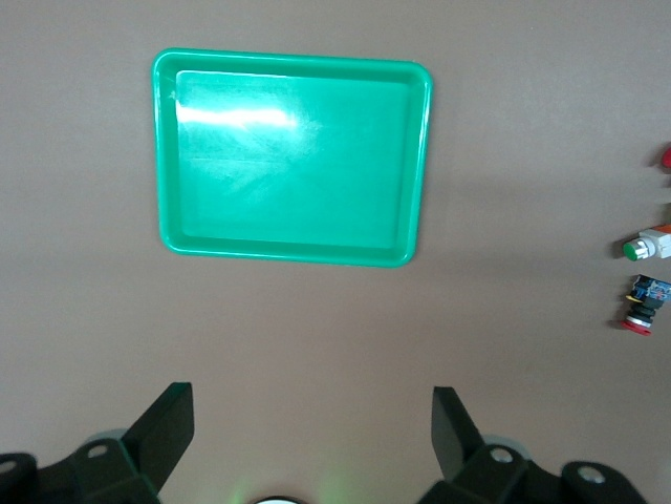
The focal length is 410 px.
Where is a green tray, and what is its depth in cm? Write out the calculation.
Location: (289, 156)
Opposite edges: (156, 150), (423, 165)
Span in the image = √((423 − 156)² + (165 − 150)²) = 267 px
Real span ≈ 33.5 cm
Depth = focal length × real span / span in the image = 410 × 33.5 / 267 = 51.4 cm
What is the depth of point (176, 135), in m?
0.521
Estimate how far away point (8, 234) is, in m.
0.561
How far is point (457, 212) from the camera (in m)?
0.547
